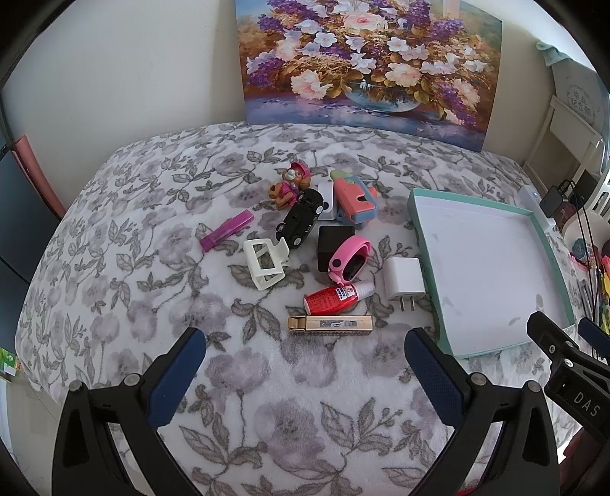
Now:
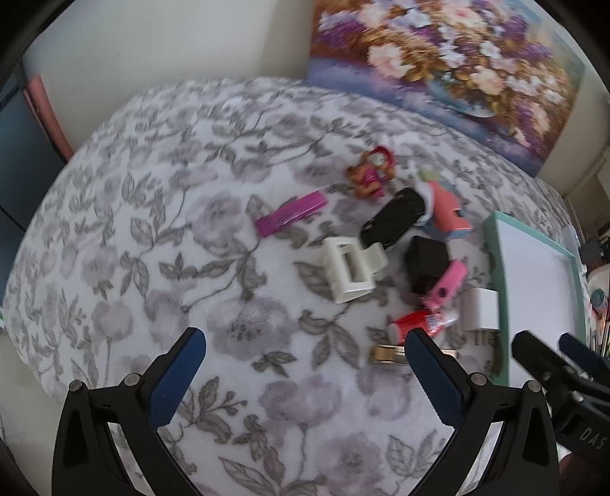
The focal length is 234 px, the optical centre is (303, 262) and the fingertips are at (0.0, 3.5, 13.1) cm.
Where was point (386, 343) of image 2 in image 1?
[299, 315]
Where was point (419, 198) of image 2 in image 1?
[317, 194]
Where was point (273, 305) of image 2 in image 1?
[212, 298]
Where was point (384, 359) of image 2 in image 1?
[296, 327]
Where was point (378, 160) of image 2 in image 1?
[293, 175]
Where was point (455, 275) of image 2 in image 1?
[347, 247]
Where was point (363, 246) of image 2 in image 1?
[276, 243]
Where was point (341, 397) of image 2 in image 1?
[268, 365]
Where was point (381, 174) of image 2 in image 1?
[294, 185]
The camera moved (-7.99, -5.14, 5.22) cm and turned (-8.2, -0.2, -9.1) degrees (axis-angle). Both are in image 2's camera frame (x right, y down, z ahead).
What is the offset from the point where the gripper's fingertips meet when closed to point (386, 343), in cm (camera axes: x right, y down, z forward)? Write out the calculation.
Same point in image 1: (299, 315)
Lens distortion: too large to triangulate
Estimated depth ≈ 19.3 cm
Right of the camera ≈ 7.4 cm
Down from the camera ≈ 7.3 cm
Offset = (right, down, depth) − fingertips = (7.4, 7.3, 19.3) − (0.0, 3.5, 13.1) = (7.4, 3.8, 6.2) cm
Between the fingers? no
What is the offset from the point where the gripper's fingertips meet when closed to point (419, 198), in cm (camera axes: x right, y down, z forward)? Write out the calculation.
Same point in image 1: (317, 194)
Lens distortion: too large to triangulate
Estimated depth ≈ 19.4 cm
Right of the camera ≈ 10.7 cm
Down from the camera ≈ -5.9 cm
Offset = (right, down, depth) − fingertips = (10.7, -5.9, 19.4) − (0.0, 3.5, 13.1) = (10.7, -9.4, 6.3) cm
Between the fingers? no
